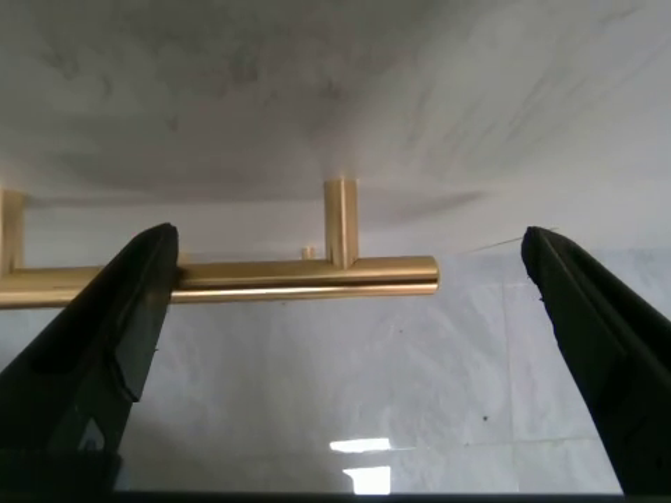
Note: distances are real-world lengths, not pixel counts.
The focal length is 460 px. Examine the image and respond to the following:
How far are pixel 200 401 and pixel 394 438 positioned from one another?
22.5cm

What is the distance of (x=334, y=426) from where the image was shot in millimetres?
519

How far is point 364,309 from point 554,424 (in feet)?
0.827

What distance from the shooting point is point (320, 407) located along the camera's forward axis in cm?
52.1

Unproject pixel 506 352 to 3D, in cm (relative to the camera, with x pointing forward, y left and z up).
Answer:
(53.4, -19.7, -11.7)

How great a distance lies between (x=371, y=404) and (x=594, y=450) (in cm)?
26.2

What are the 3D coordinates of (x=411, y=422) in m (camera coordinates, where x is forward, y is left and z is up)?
(0.522, -0.086, -0.195)

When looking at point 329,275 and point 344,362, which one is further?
point 344,362

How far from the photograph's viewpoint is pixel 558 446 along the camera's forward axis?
1.718 ft

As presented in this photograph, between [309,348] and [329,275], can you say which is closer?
[329,275]

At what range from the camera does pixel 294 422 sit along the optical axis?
0.518 metres

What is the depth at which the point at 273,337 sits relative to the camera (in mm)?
526

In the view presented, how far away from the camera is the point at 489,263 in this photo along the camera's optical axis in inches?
21.44

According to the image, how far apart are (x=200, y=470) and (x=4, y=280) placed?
0.459 meters

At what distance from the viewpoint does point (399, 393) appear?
526mm

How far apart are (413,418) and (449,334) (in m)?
0.104

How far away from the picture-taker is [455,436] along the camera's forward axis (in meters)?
0.522

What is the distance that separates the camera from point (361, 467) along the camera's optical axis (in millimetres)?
516

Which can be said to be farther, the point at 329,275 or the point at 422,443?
the point at 422,443

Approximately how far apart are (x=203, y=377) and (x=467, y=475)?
319mm

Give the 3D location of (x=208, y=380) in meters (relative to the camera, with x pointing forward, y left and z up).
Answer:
(0.518, 0.146, -0.148)
